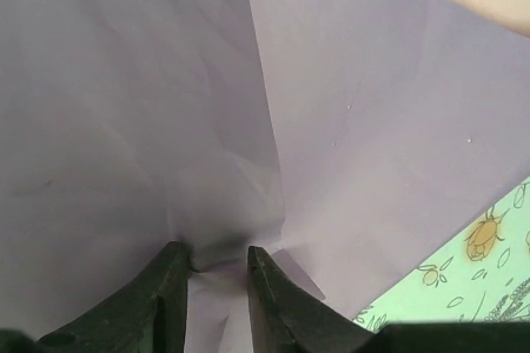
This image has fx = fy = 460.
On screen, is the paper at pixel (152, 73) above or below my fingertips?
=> Above
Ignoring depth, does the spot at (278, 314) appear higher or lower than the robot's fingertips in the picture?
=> Lower
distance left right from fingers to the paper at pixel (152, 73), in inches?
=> Left 0.7 inches
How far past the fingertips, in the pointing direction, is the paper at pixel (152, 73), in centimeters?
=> 2.7 centimeters
